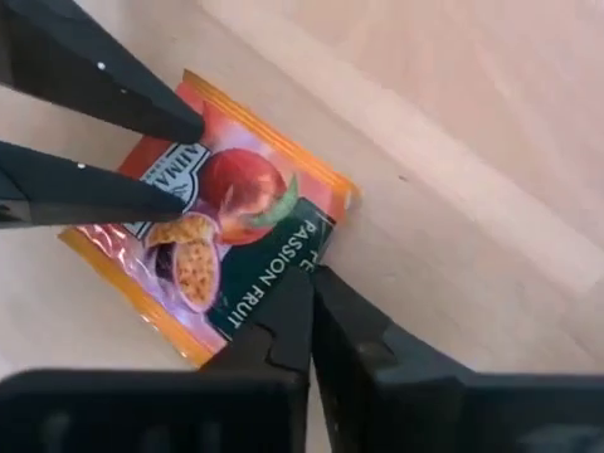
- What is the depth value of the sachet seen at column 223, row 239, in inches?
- approx. 3.9 inches
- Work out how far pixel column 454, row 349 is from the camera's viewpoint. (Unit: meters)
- approx. 0.090 meters
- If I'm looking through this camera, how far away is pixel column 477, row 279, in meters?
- approx. 0.090 meters
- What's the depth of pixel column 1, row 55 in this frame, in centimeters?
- approx. 7.8 centimeters
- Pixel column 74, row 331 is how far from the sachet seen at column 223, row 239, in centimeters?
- approx. 4.9 centimeters
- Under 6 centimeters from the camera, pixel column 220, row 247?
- no
